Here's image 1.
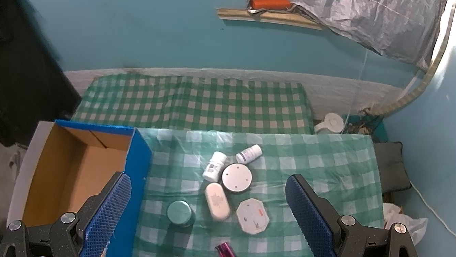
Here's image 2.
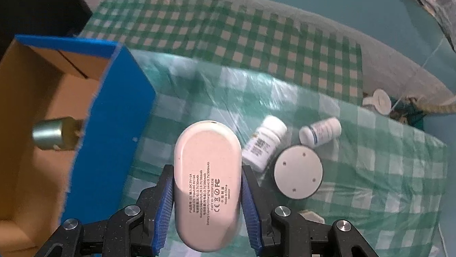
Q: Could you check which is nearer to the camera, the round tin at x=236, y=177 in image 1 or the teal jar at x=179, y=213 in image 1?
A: the teal jar
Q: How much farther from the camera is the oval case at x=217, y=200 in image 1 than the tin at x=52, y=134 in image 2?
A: 14.9 cm
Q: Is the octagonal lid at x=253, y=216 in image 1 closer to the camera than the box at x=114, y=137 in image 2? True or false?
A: false
